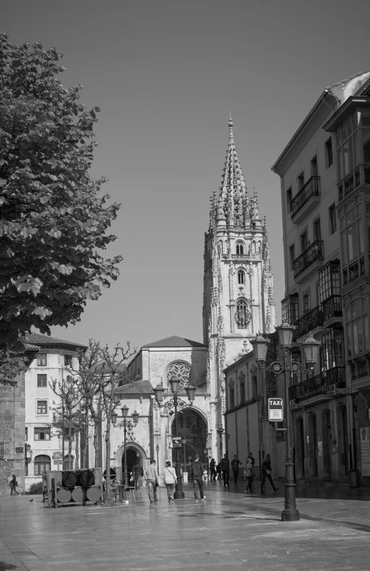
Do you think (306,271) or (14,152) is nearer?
(14,152)

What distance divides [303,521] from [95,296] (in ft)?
28.9

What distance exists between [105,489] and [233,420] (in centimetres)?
4033

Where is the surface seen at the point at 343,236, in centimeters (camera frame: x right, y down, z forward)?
(660, -205, 3500)

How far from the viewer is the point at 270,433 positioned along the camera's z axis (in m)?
53.7

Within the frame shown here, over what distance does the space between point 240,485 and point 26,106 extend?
3804cm

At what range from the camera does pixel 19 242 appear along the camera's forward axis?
11.8 m

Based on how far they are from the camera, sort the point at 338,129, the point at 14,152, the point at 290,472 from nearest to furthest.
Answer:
the point at 14,152, the point at 290,472, the point at 338,129

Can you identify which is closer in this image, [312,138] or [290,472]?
[290,472]

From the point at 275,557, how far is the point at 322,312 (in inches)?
1024

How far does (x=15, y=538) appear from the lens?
59.2ft

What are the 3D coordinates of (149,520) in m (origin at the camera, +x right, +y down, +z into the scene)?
(-0.93, 6.10, 21.81)

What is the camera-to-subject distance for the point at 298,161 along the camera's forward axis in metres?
44.6

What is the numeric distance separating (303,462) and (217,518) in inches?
887

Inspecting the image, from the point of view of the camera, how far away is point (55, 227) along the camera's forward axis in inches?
465

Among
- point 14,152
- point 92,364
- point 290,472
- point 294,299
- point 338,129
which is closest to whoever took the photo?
point 14,152

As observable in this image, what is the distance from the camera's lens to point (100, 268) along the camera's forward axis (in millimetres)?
13430

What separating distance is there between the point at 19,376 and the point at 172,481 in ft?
59.9

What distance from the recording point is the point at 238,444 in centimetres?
7044

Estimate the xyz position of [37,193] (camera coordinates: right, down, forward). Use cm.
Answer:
(-219, -137, 1248)

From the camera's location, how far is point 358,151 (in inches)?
1324

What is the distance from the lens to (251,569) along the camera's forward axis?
37.6 ft

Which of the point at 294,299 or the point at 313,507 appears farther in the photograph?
the point at 294,299
